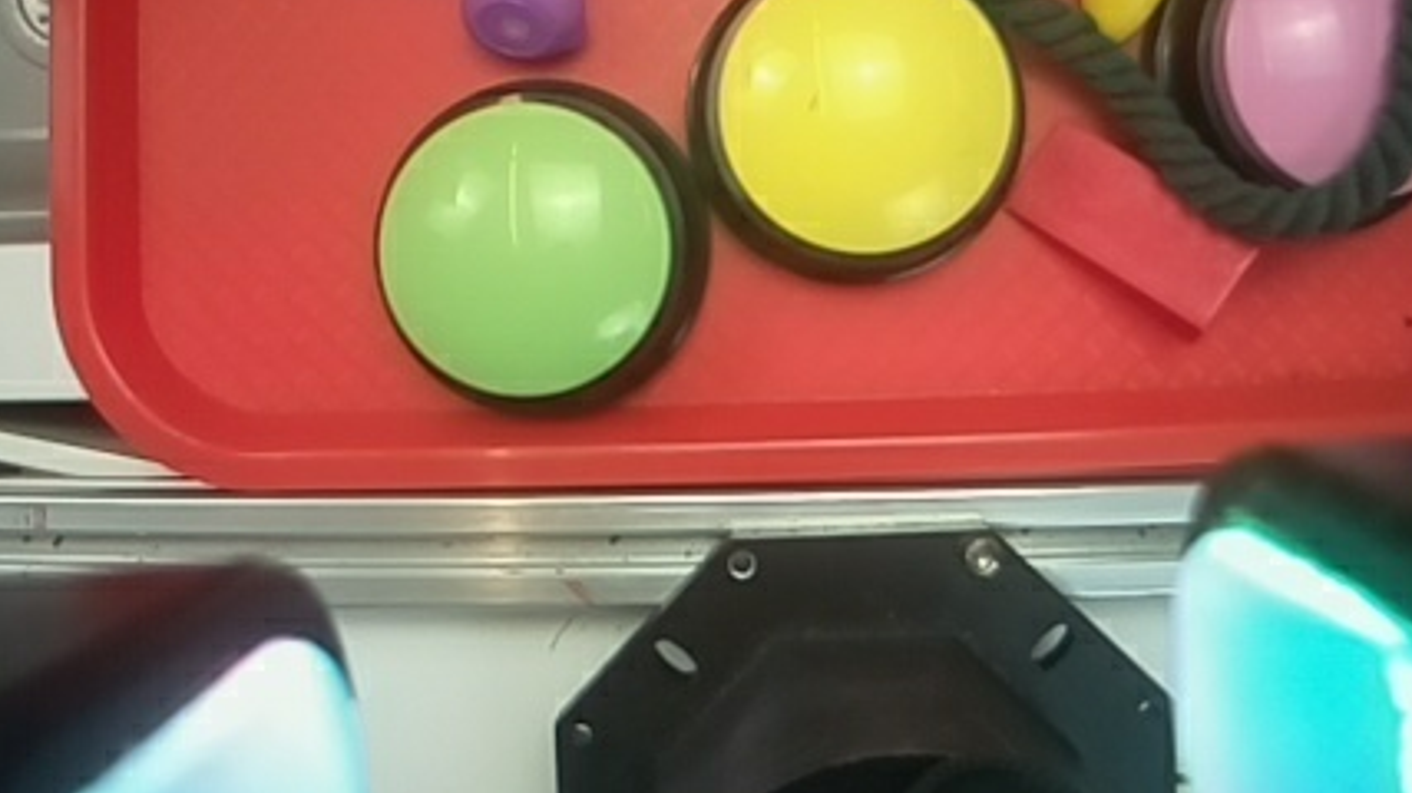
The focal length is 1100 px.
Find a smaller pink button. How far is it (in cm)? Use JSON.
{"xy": [1330, 54], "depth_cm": 26.0}
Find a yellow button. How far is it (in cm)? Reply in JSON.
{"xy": [858, 107], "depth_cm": 25.7}
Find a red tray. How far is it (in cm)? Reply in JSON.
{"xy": [193, 322], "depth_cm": 28.8}
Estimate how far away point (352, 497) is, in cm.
28.5
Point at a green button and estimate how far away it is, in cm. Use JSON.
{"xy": [534, 242], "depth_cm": 25.4}
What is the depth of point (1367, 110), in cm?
26.2
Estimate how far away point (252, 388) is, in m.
0.288
